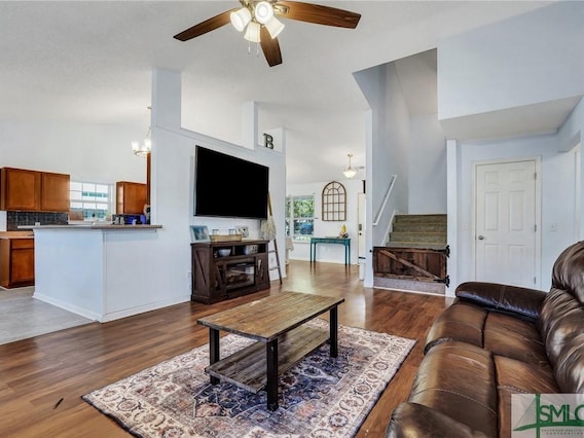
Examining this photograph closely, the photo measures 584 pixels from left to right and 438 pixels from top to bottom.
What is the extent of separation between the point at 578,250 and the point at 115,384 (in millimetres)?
3050

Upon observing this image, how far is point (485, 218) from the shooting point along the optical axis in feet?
15.5

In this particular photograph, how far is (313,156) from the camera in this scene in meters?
7.60

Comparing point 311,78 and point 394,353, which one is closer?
point 394,353

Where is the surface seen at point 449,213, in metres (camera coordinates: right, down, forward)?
(2.44, -0.09, 4.76)

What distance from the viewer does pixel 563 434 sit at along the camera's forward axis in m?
0.97

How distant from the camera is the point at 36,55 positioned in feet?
10.3

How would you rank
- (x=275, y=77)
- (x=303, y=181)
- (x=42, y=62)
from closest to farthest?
(x=42, y=62) → (x=275, y=77) → (x=303, y=181)

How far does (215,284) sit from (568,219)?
4881 mm

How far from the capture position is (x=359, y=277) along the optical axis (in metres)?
6.24

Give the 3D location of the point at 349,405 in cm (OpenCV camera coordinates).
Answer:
(33, 109, 179)

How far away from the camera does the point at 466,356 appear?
1483mm

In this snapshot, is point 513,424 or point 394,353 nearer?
point 513,424

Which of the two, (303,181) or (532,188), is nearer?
(532,188)

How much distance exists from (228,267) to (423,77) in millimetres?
5925

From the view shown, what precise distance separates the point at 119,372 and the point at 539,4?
490 cm

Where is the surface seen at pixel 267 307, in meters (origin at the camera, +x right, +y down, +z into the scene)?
(-0.18, 0.66, 2.25)

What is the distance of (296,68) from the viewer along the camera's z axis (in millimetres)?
4103

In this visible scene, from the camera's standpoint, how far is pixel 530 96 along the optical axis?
3.12 metres

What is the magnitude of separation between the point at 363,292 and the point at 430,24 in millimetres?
3634

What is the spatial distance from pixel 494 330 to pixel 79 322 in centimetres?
382

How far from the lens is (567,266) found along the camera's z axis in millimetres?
1892

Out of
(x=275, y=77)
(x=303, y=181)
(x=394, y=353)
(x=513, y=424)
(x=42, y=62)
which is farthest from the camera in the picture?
(x=303, y=181)
